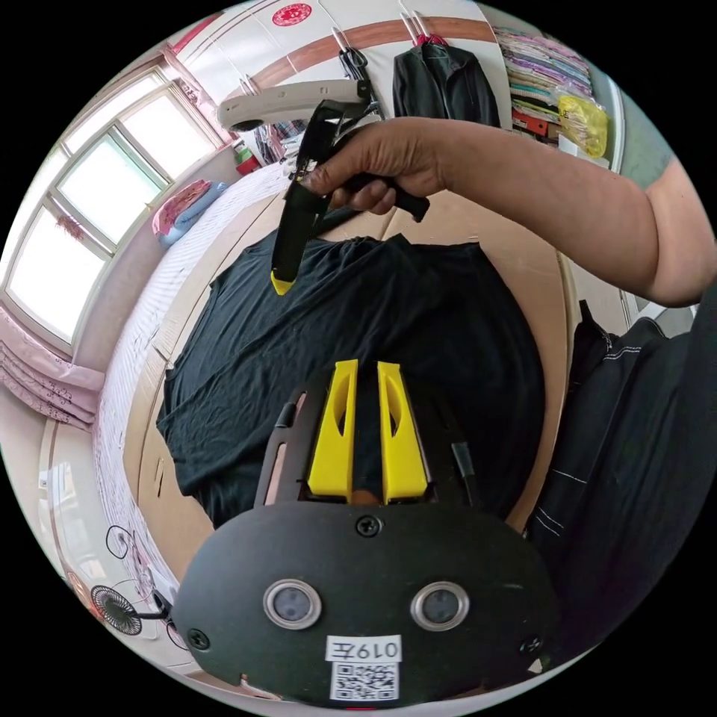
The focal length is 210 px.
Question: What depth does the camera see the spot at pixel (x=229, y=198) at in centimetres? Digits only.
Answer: 111.4

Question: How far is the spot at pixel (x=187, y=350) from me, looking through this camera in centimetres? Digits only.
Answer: 42.3

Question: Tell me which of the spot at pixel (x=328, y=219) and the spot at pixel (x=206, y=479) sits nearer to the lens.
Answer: spot at pixel (x=206, y=479)

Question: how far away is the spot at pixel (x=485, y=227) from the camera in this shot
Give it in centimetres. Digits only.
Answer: 27.2

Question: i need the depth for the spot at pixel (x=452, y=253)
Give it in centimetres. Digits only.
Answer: 25.8

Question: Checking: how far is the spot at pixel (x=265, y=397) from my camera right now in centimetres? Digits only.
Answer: 27.5

